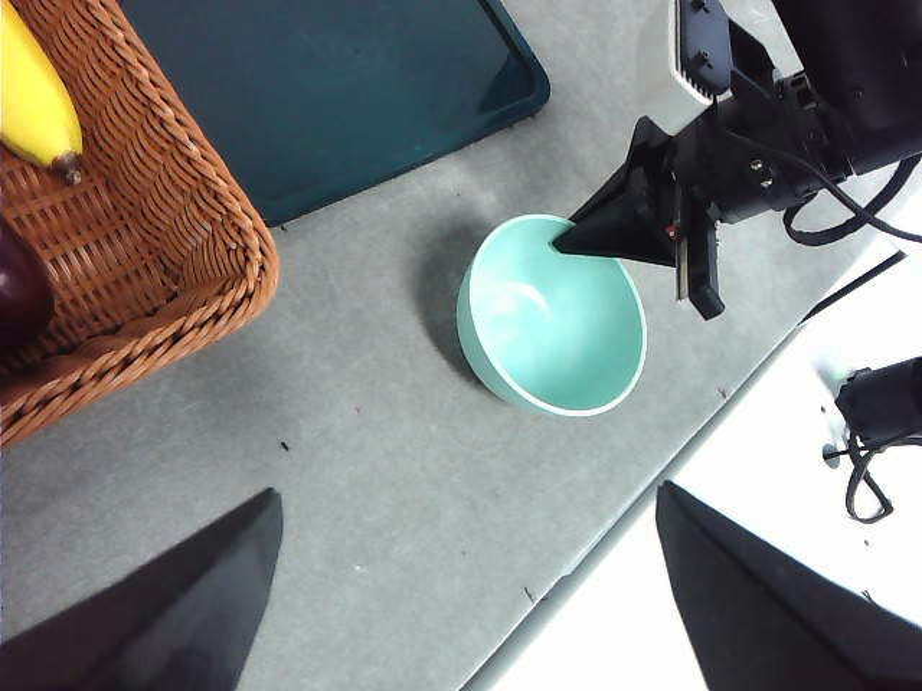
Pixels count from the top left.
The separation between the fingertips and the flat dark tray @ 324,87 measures 350mm.
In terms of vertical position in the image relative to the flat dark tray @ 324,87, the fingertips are further down.
